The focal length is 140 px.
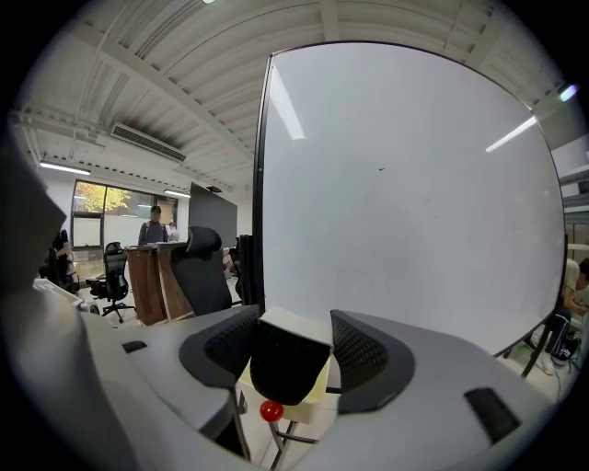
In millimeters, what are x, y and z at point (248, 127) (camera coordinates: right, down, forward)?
(-1041, -2373, 2522)

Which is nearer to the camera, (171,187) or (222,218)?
(222,218)

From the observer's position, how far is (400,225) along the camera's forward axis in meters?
0.183

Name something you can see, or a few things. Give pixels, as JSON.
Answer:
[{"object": "pale yellow box", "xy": [318, 389]}, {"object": "small red ball", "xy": [271, 410]}, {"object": "eraser", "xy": [287, 363]}]

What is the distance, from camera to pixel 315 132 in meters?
0.221

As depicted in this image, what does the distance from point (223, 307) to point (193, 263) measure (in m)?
0.371

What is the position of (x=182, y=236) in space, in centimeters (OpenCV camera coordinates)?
(-375.2, 5.7, 389.3)

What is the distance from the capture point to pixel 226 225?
2.068 metres

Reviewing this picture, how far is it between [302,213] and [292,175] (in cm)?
7.2

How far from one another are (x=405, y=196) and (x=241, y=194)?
16.000ft

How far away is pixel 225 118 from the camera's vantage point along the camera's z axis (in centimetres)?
216.1

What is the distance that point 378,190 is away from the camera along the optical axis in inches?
7.57

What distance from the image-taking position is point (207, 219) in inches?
62.54

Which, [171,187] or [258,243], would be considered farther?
[171,187]

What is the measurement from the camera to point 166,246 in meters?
1.196

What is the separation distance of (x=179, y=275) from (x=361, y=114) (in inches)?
37.05

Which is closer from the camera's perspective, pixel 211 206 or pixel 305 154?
pixel 305 154

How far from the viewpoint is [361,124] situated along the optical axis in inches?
7.79
